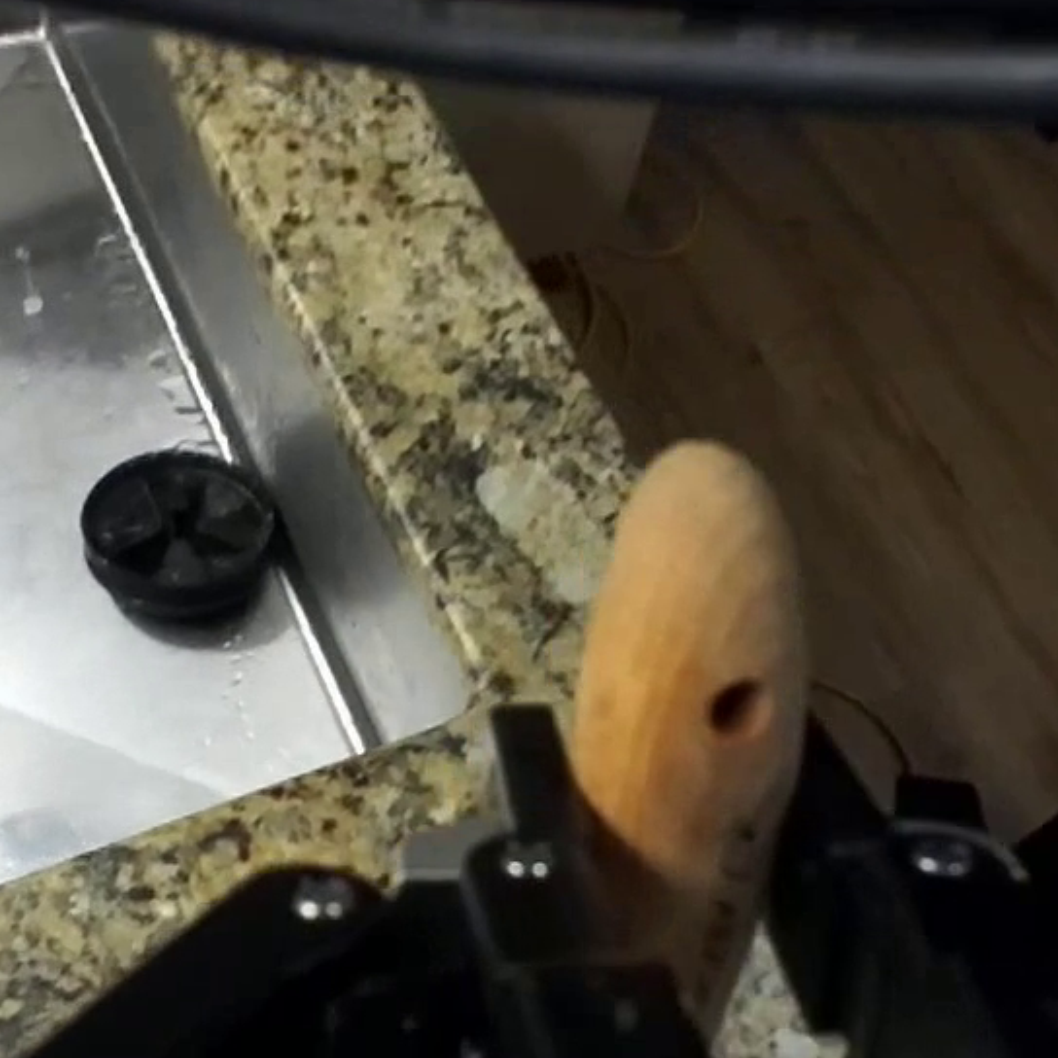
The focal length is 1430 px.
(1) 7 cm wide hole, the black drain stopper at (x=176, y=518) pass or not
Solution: nope
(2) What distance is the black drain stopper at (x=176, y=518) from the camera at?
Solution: approximately 63.2 cm
